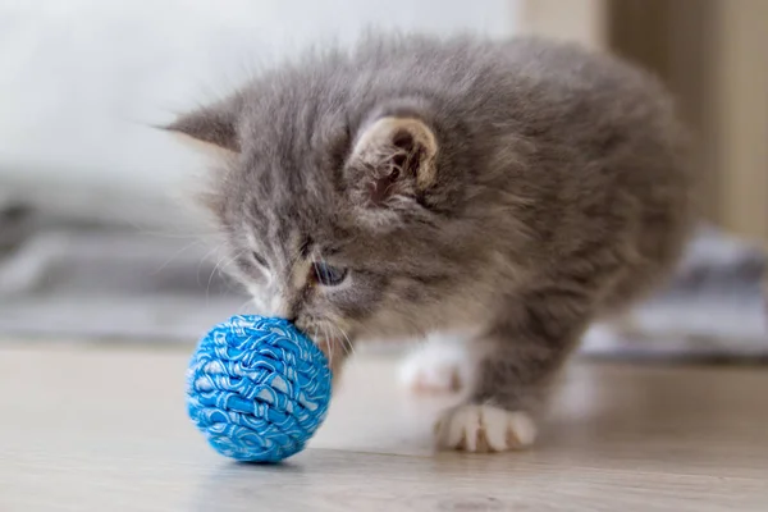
Checking the blue toy ball against the spot at (567,343), the one with less depth is the blue toy ball.
The distance from the camera to the kitten near (449,205) is 0.455m.
Straight-line distance, the kitten near (449,205) to the spot at (222,114): 0.088m.
